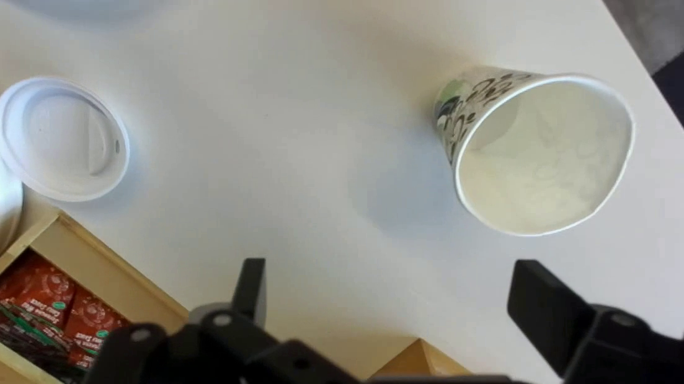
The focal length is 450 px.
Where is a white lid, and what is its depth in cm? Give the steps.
Position in the image: (63, 139)
Edge pixels: (20, 179), (99, 100)
Apparent size = √((99 - 20)² + (179 - 100)²) = 112 px
True size ≈ 8.6 cm
Depth = focal length × true size / apparent size = 450 × 8.6 / 112 = 34.6 cm
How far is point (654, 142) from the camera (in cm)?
33.9
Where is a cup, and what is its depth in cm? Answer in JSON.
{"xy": [546, 155], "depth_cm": 28.0}
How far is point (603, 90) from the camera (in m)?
0.216
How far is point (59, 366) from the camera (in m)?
0.331
